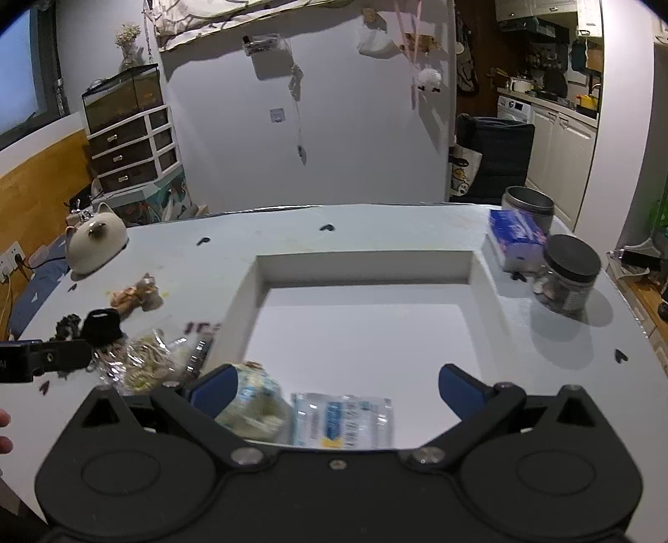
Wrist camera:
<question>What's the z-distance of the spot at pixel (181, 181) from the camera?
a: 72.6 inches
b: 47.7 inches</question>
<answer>b: 47.7 inches</answer>
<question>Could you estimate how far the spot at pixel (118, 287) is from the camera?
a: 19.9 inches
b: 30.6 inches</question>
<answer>a: 19.9 inches</answer>
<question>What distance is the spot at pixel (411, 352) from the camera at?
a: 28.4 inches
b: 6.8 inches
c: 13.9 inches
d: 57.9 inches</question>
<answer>c: 13.9 inches</answer>
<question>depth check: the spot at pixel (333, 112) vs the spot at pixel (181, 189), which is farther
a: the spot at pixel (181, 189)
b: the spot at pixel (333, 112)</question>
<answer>a: the spot at pixel (181, 189)</answer>
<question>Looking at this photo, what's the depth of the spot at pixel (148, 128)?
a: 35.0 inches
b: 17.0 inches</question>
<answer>a: 35.0 inches</answer>
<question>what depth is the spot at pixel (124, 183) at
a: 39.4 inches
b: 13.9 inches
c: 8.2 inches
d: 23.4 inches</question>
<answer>a: 39.4 inches</answer>
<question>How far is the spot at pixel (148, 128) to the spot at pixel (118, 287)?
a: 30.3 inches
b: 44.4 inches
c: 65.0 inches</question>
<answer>a: 30.3 inches</answer>
